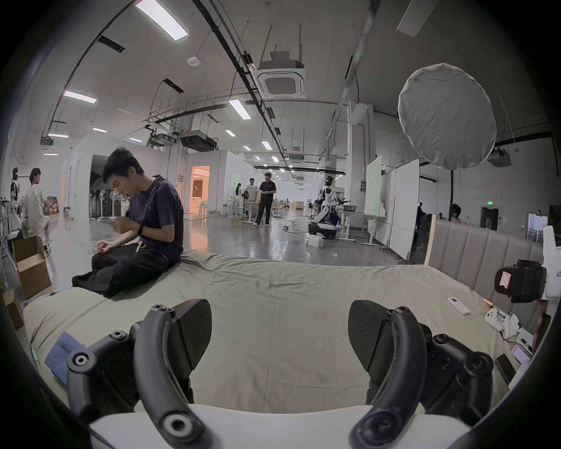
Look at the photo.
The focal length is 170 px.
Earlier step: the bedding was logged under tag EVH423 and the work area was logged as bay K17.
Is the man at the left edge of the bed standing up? No, he's sitting.
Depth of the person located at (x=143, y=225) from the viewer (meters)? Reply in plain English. Along the camera's viewing axis, the person located at (x=143, y=225) is 0.66 meters out.
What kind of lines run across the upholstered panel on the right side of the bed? Vertical seams
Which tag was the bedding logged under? The bedding was logged under tag EVH423.
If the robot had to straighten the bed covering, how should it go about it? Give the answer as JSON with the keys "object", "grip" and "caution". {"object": "bed sheet", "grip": "pinch a loose edge gently and pull it flat", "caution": "avoid tugging while someone is sitting on it"}
